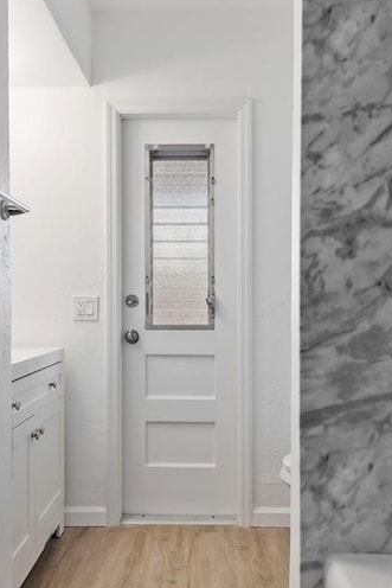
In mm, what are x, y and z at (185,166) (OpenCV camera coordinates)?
(-53, -621, 3234)

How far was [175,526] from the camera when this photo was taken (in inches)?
123

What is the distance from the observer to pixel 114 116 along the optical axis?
3153 millimetres

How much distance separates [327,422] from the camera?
73.4 inches

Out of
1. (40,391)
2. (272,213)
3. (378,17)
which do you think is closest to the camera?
(378,17)

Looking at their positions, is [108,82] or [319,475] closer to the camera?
[319,475]

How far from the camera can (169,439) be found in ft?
10.7

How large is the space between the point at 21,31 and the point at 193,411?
1.85 meters

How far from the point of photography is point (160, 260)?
3240mm

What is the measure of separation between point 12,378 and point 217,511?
1.47 m

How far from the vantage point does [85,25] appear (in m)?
2.98

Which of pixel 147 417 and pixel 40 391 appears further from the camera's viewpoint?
pixel 147 417

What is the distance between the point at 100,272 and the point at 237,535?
1369 mm

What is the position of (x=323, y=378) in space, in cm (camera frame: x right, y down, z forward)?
(36, 24, 187)

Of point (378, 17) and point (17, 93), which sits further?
point (17, 93)

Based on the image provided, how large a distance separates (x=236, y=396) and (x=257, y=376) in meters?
0.16

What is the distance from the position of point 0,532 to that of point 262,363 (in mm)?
1667

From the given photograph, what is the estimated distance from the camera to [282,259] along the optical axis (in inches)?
124

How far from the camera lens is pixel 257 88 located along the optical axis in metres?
3.14

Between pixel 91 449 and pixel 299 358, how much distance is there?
1.59 meters

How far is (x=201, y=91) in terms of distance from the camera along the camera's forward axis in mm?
3148

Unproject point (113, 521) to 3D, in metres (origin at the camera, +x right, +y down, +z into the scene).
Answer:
(-0.39, 1.07, 3.14)

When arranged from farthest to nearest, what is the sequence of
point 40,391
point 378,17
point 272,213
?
point 272,213, point 40,391, point 378,17
